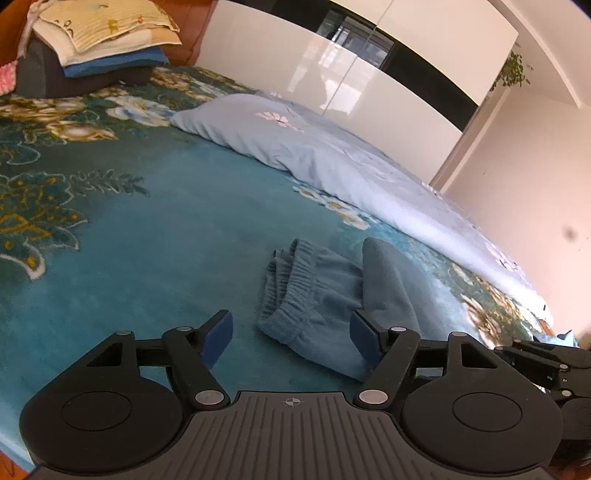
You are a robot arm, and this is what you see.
Given pixel 485,189 and the teal floral bedspread located at 147,236, the farther one from the lens is pixel 485,189.
The depth of pixel 496,135 is 2.56 meters.
The scene depth at pixel 67,285 is 0.15 meters.
Relative to the camera, pixel 332,363 sits at a depth of 0.20 meters.
Of pixel 488,258 and pixel 88,328, the camera is farther from pixel 488,258.
The estimated depth of pixel 173,100 from the camera is 0.62 meters.
The segment joining pixel 332,363 and the teal floral bedspread located at 147,236 has a length of 0.19 meters.
